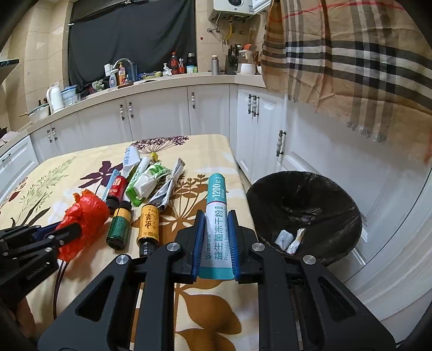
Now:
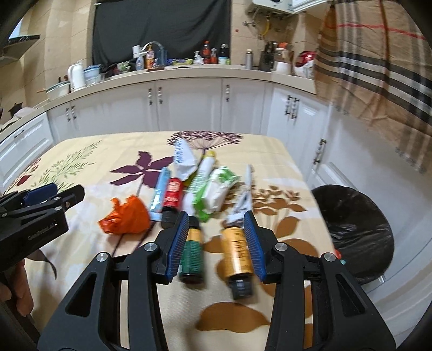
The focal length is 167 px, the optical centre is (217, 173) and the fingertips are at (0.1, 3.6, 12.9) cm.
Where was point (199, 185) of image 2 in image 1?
[134, 179]
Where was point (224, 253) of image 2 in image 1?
[140, 225]
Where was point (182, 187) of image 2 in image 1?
[125, 183]
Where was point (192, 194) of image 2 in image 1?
[129, 186]
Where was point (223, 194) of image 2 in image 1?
[151, 183]
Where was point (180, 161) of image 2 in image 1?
[126, 163]
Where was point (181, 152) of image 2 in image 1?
[128, 156]
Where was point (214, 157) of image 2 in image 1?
[154, 156]
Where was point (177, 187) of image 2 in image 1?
[119, 182]
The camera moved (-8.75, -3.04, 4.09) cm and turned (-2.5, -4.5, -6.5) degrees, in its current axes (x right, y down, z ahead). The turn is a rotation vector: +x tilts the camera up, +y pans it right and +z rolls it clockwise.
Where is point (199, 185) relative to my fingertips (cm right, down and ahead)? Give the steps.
In image 1: (134, 179)
Lens distortion: too large to triangulate
Estimated depth ~ 21.1 cm
Right of the camera = (x - centre x) * depth / focal length = (199 - 217) * 21.1 / 167 = -2.3 cm
Down from the camera = (y - centre y) * depth / focal length = (185 - 173) * 21.1 / 167 = 1.5 cm
From the fingertips = (right, down, depth) - fingertips = (-2.3, 1.5, 21.1) - (0.1, 3.6, 12.9) = (-2.4, -2.1, 8.2) cm
Would the fingertips close on that exact spot? no
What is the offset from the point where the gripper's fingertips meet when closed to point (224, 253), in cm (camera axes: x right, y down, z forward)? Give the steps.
In image 1: (140, 225)
Lens distortion: too large to triangulate
Estimated depth ~ 13.9 cm
Right of the camera ~ 0.7 cm
Down from the camera ~ 7.3 cm
From the fingertips = (right, down, depth) - fingertips = (0.7, 7.3, 13.9) - (0.1, 3.6, 12.9) = (0.6, 3.7, 1.0) cm
Would the fingertips close on that exact spot? no
